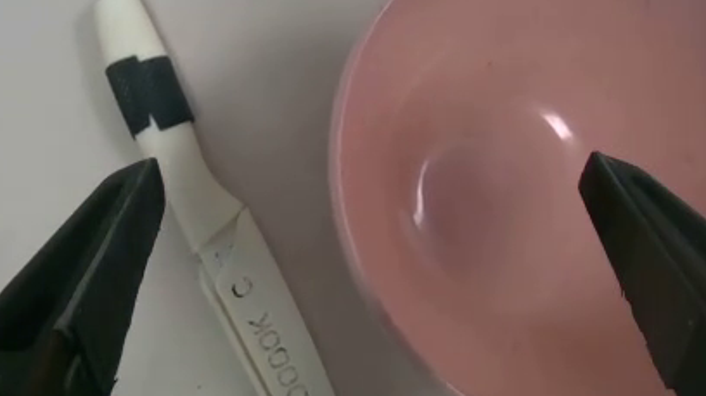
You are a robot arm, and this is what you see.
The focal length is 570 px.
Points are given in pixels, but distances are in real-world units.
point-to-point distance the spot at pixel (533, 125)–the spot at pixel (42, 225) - 19 cm.
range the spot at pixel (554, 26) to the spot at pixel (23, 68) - 20 cm.
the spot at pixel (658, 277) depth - 10 cm.
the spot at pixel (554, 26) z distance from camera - 20 cm.
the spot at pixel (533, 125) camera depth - 23 cm.
